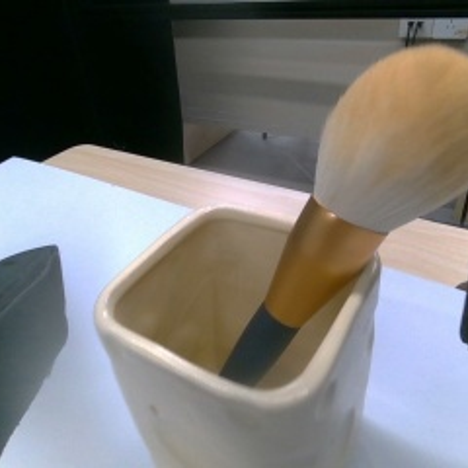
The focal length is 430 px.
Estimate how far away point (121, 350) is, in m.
0.129
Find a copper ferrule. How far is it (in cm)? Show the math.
Position in the image: (330, 248)
Edge pixels: (282, 251), (344, 284)
Span in pixels = √((344 - 282)² + (284 - 251)²) = 70 px
Physical span ≈ 2.3 cm
Distance = focal length × physical span / span in pixels = 430 × 2.3 / 70 = 14.1 cm
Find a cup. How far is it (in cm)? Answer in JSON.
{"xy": [182, 299], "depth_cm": 18.6}
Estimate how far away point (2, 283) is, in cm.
6.7
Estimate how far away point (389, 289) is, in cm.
28.0
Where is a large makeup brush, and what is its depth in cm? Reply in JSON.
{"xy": [414, 121], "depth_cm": 10.9}
